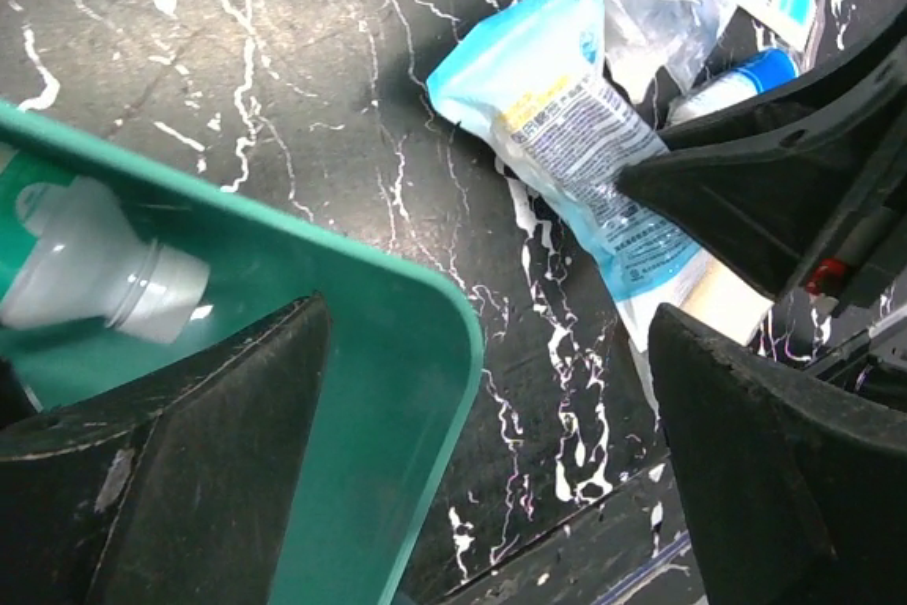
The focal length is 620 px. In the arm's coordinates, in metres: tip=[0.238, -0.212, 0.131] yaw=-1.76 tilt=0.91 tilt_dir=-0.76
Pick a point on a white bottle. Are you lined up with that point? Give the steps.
White bottle: at (74, 262)
Going straight down, the gripper lands at: (322, 247)
Gap right in the picture ≈ -0.081 m
Gap up in the picture ≈ 0.009 m, after correcting for the viewing angle (in raw pixels, the point is below the landing spot)
Picture right, in the arm's axes = (cos(yaw), sin(yaw)) = (cos(-1.76), sin(-1.76)) = (-0.188, -0.982)
Picture up, in the arm's axes = (-sin(yaw), cos(yaw)) = (0.982, -0.188)
Move = gap right × picture right + gap up × picture up = -0.081 × (-0.188, -0.982) + 0.009 × (0.982, -0.188) = (0.024, 0.078) m
Target = tip + move = (0.238, -0.212) + (0.024, 0.078) = (0.262, -0.134) m
Length of the move = √(0.024² + 0.078²) = 0.082 m
Lined up (within 0.02 m)? 0.082 ≥ 0.02, so no
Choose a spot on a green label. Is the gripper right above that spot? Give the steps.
Green label: at (25, 175)
Going straight down, the gripper lands at: (322, 247)
Gap right in the picture ≈ -0.090 m
Gap up in the picture ≈ 0.033 m
Picture right, in the arm's axes = (cos(yaw), sin(yaw)) = (cos(-1.76), sin(-1.76)) = (-0.188, -0.982)
Picture up, in the arm's axes = (-sin(yaw), cos(yaw)) = (0.982, -0.188)
Move = gap right × picture right + gap up × picture up = -0.090 × (-0.188, -0.982) + 0.033 × (0.982, -0.188) = (0.049, 0.082) m
Target = tip + move = (0.238, -0.212) + (0.049, 0.082) = (0.287, -0.130) m
Length of the move = √(0.049² + 0.082²) = 0.096 m
Lined up (within 0.02 m)? 0.096 ≥ 0.02, so no
